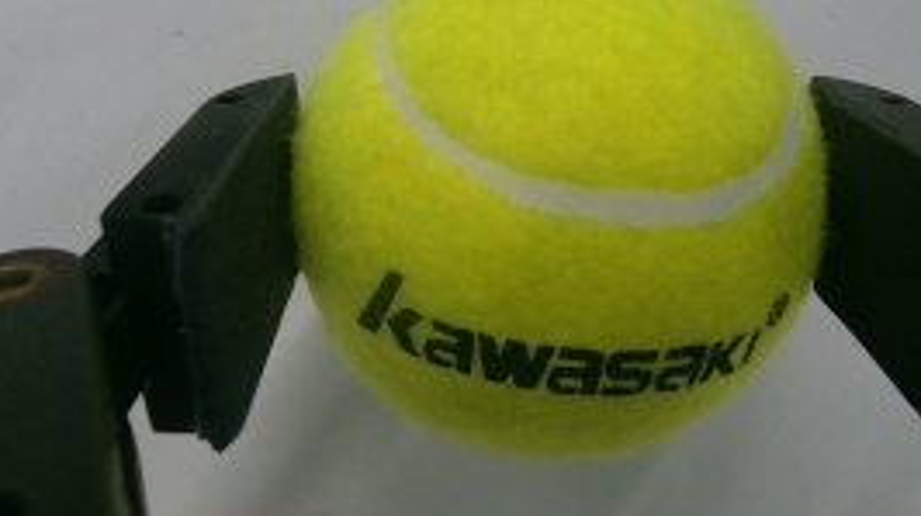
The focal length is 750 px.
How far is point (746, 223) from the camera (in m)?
0.085
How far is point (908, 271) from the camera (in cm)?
8.8
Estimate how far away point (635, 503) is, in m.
0.143
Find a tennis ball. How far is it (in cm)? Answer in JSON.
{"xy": [559, 143], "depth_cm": 8.2}
